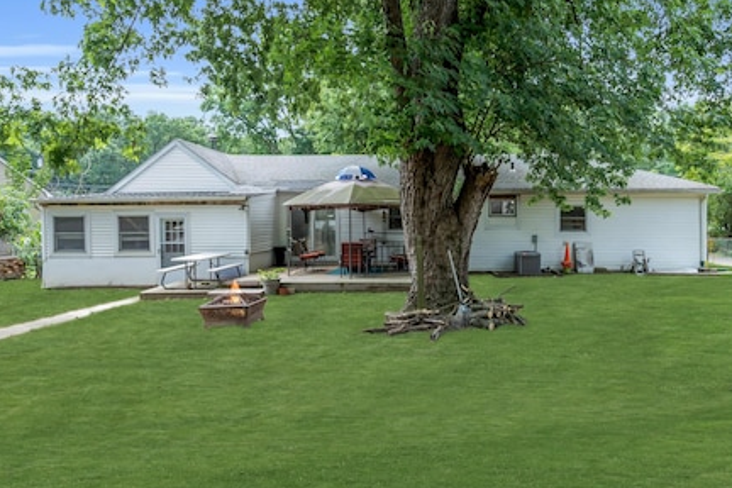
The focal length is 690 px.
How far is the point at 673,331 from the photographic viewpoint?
11459 mm

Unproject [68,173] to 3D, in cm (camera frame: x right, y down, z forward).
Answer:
(-446, -107, 1085)

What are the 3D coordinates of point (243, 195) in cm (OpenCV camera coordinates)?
(-347, -138, 2005)

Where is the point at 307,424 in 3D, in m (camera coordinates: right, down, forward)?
(-0.55, 1.72, 6.68)

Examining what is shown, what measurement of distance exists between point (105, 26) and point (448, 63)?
5.98 meters

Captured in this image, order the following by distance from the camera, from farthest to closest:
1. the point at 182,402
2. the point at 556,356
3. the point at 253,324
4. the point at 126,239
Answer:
the point at 126,239 > the point at 253,324 > the point at 556,356 > the point at 182,402

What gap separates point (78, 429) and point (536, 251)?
16561 millimetres

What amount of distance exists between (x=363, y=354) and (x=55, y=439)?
4747 millimetres

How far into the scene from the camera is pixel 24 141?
11825 millimetres

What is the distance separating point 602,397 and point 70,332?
9.55 meters

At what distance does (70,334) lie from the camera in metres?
12.7

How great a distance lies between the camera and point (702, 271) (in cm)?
2066

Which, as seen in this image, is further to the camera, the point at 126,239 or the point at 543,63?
the point at 126,239

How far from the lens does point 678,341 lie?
10.7 meters

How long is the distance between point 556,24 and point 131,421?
8.83m

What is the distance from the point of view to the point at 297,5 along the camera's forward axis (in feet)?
45.0

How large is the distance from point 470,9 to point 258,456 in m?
9.68

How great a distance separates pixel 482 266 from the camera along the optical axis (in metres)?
21.6

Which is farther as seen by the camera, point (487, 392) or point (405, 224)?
point (405, 224)

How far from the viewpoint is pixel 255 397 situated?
8006 millimetres

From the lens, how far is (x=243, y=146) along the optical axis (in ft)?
164

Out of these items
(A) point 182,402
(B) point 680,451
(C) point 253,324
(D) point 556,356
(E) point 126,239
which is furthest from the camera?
(E) point 126,239

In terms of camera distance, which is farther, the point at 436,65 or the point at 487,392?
the point at 436,65
